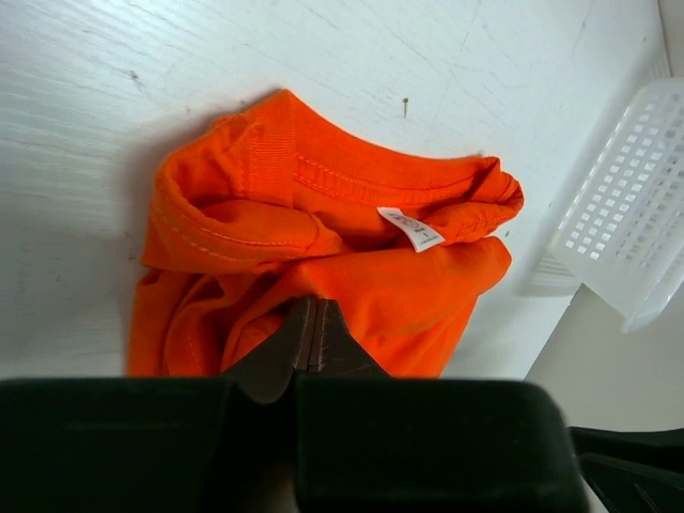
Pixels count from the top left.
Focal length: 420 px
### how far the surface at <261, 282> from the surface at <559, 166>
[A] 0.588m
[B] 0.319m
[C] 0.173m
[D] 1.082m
[B] 0.319m

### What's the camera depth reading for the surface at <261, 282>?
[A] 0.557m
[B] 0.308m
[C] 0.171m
[C] 0.171m

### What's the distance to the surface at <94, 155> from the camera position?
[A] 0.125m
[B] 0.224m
[A] 0.125m

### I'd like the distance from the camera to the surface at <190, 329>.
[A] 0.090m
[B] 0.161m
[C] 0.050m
[B] 0.161m

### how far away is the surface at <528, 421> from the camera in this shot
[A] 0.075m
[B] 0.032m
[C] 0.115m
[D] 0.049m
[B] 0.032m

